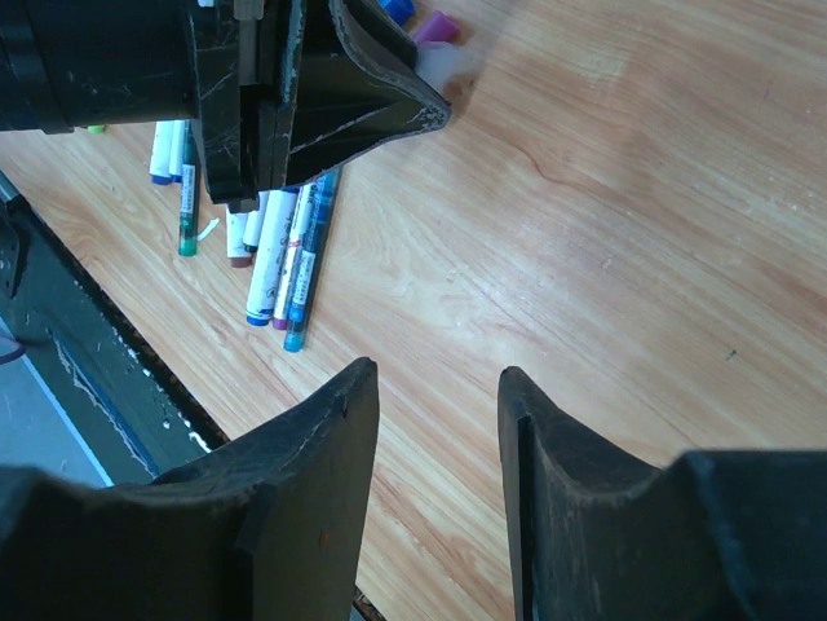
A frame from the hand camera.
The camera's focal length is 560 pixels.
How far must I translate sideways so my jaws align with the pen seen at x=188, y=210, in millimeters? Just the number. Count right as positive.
-167
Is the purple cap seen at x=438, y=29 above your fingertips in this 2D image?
yes
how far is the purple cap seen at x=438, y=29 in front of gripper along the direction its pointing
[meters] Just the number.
0.161
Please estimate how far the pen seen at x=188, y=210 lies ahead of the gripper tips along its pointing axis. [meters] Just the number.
0.190
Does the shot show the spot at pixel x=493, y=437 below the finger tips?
yes
